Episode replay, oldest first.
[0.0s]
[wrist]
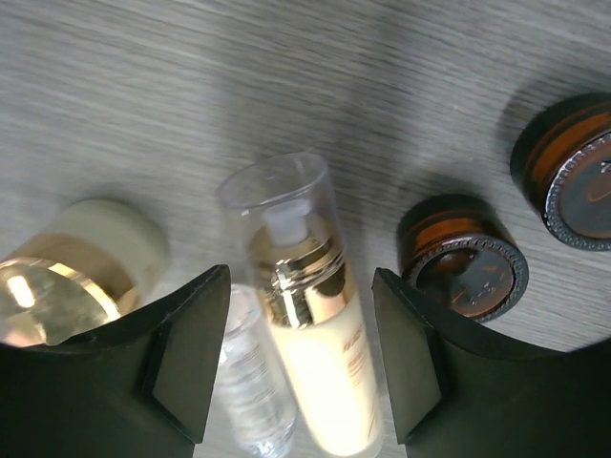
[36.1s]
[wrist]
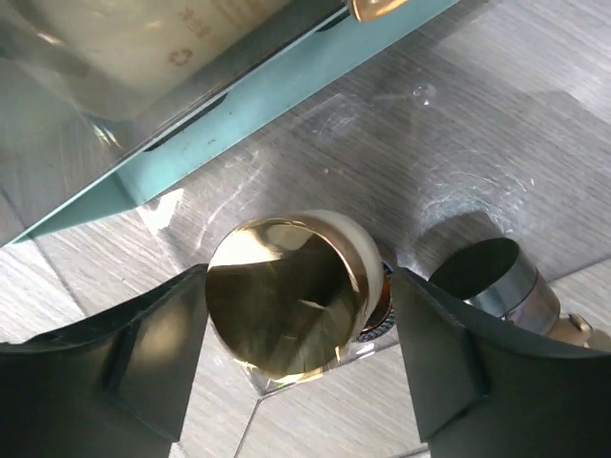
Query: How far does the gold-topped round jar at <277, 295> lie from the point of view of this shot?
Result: 12.3 cm
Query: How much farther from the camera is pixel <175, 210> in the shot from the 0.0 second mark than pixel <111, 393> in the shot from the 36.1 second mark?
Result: 9.8 cm
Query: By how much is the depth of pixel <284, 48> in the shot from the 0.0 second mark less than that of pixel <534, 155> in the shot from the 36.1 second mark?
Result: 4.0 cm
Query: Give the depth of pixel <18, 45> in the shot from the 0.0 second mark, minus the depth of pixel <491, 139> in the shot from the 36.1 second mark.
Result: -3.3 cm
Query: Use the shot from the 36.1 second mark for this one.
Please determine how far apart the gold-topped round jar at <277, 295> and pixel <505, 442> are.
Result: 7.4 cm
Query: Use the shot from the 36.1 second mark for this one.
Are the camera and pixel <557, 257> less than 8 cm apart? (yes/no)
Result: no
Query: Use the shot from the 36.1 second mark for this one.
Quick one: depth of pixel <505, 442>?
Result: 6.9 cm
